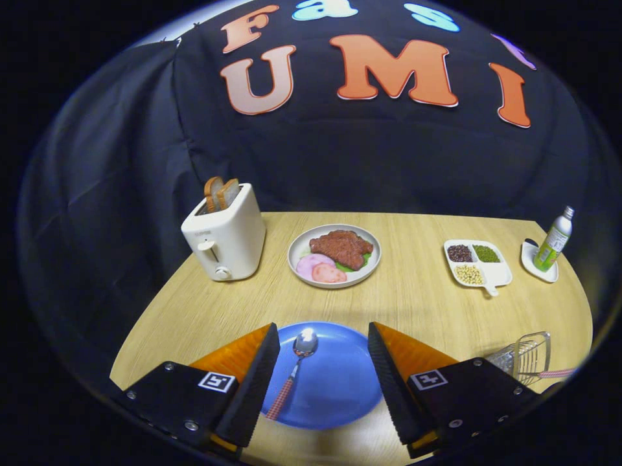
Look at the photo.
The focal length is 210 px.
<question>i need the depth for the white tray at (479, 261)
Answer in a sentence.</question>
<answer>From the viewpoint of this photo, the white tray at (479, 261) is 13.7 in away.</answer>
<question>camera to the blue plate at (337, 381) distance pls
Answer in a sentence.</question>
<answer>The distance between the camera and the blue plate at (337, 381) comes out to 8.8 in.</answer>
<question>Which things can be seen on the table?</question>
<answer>There is a toaster with bread, a plate of food, a divided dish, a bottle on a small white dish, a blue plate, a spoon and a wire utensil.</answer>
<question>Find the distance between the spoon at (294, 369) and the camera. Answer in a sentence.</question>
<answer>From the look of it, the spoon at (294, 369) is 9.7 in from the camera.</answer>
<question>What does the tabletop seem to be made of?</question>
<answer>Light-coloured wood</answer>
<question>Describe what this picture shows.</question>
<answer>A wide-angle view past two gripper fingers shows a tabletop set with food and kitchen items in front of a dark cloth with large letters on it.</answer>
